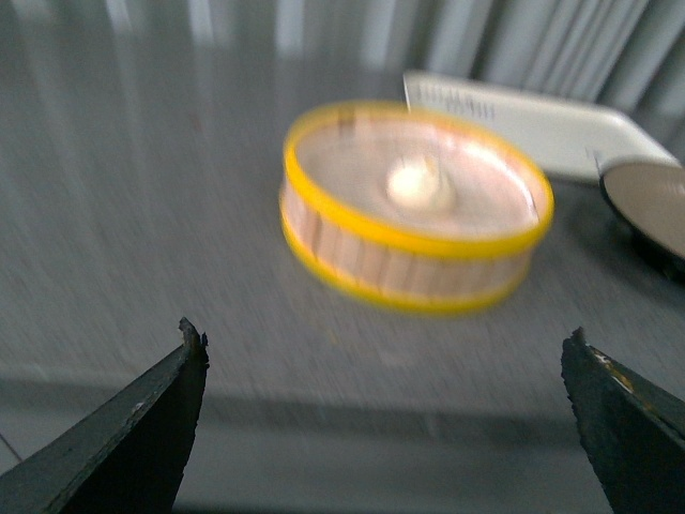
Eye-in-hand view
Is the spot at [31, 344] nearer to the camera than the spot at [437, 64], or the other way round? spot at [31, 344]
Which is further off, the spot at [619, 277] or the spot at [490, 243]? spot at [619, 277]
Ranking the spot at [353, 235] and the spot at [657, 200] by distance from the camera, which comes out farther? spot at [657, 200]
